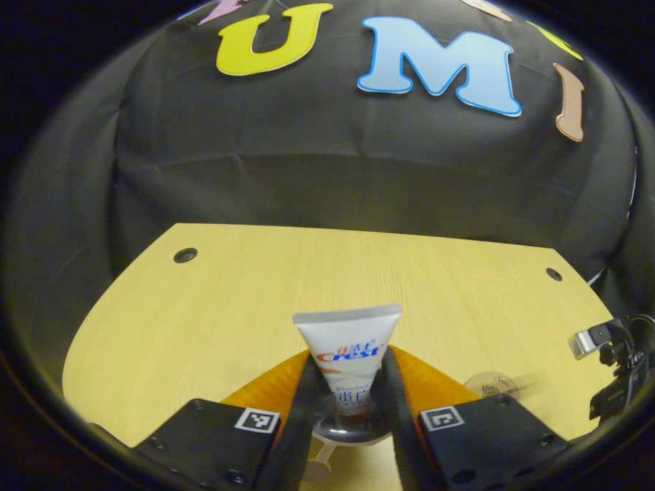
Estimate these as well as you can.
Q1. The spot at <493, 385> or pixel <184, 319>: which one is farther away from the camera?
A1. Pixel <184, 319>

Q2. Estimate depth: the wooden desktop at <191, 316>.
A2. About 309 mm

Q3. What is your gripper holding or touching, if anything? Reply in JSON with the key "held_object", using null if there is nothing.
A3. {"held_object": "white Crest toothpaste tube"}

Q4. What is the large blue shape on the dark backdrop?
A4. It is a cut-out letter M.

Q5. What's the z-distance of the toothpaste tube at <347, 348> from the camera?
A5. About 94 mm

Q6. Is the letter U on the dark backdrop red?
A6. No, the letter U is yellow.

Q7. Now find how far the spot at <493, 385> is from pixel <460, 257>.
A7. About 338 mm

